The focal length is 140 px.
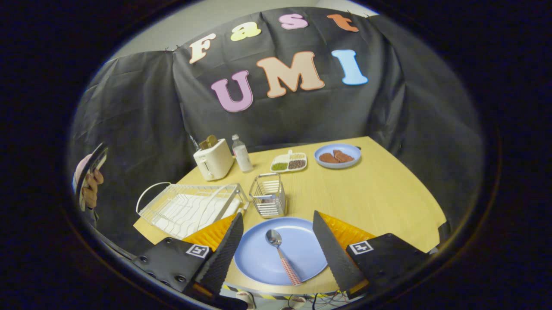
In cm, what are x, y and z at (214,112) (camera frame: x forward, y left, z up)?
(91.4, 48.3, 41.4)

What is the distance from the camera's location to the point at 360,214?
28.7 centimetres

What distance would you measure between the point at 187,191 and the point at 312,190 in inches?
23.97

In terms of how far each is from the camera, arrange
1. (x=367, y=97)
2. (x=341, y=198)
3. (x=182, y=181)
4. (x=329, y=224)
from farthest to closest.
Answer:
(x=182, y=181) > (x=367, y=97) > (x=341, y=198) > (x=329, y=224)

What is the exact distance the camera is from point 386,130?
64.9 centimetres

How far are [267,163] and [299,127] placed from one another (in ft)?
1.16

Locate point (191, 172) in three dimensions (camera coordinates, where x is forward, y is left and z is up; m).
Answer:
(0.879, 0.635, -0.101)

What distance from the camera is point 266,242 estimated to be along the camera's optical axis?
0.28m

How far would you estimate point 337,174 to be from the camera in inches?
18.17

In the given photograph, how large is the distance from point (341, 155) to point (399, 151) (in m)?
0.54

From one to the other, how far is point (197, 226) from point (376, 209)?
52.4 cm

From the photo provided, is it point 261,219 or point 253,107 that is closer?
point 261,219

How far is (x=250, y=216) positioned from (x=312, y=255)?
0.747ft

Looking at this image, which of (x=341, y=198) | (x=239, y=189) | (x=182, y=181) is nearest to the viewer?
(x=341, y=198)

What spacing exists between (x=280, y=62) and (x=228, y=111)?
0.53 m

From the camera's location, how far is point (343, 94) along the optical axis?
26.45 inches

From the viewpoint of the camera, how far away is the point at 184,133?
3.261ft

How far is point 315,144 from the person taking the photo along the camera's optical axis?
73.2cm

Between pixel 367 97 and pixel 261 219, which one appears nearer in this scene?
pixel 261 219

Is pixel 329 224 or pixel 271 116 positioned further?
pixel 271 116

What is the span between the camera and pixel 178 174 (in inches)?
36.65

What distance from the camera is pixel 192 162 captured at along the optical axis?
1048 mm

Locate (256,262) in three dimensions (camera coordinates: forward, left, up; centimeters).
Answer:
(22.4, 4.9, -25.4)
